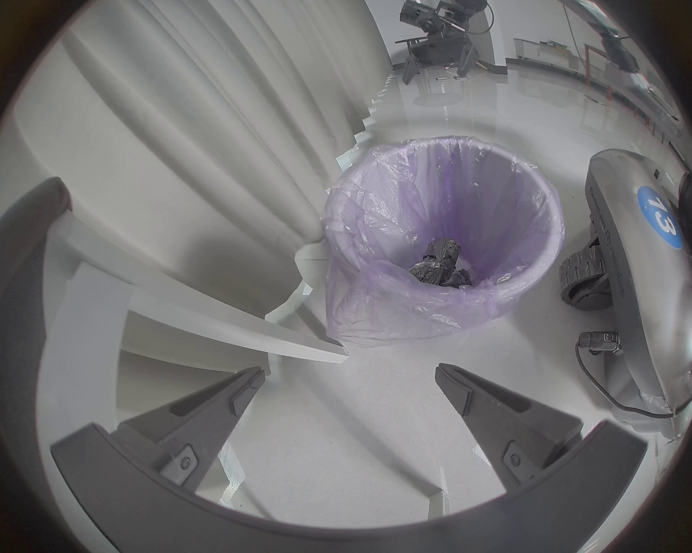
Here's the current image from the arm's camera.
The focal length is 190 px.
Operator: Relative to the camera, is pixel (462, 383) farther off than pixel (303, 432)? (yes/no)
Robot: No.
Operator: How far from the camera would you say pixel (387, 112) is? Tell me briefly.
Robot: About 903mm.
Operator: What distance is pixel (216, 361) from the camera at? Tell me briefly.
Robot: 283mm from the camera.
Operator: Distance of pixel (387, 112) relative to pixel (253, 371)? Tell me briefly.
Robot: That's roughly 1368mm.
